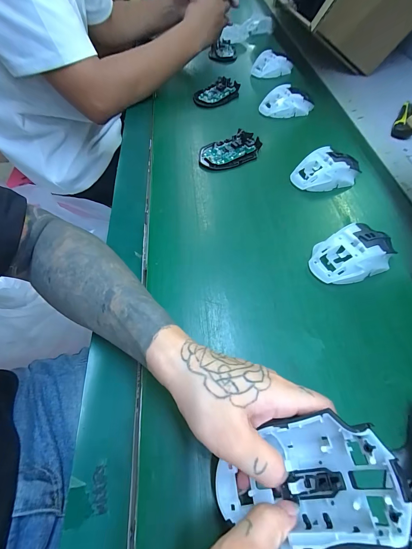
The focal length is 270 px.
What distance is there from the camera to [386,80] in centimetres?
65.7

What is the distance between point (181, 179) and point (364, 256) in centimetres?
28.8

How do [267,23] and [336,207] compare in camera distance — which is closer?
[336,207]

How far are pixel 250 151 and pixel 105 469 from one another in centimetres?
48.1

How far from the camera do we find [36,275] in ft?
0.881

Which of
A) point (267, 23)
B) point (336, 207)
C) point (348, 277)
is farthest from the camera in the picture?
point (267, 23)

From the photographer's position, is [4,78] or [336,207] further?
[4,78]

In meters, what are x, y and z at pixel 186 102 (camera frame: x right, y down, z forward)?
(-0.042, -0.370, 0.573)

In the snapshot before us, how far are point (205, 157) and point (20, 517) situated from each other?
20.63 inches

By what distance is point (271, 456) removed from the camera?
16.9 cm

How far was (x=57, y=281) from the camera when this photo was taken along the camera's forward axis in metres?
0.255

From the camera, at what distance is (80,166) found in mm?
692

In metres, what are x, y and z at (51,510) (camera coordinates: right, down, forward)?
(-0.172, 0.263, 0.297)

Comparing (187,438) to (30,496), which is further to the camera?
(30,496)

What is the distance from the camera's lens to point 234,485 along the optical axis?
19.5 centimetres

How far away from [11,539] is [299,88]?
83.9 cm

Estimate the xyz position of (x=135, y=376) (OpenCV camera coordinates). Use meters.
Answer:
(-0.071, 0.104, 0.270)

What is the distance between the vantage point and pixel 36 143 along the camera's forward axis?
2.086ft

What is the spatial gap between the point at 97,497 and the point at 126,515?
27 millimetres

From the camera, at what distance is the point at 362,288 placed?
0.323m

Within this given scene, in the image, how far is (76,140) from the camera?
68.1cm

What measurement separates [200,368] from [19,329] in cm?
41.6

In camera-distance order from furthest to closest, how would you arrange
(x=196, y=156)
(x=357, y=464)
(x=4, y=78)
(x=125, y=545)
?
(x=4, y=78) → (x=196, y=156) → (x=125, y=545) → (x=357, y=464)
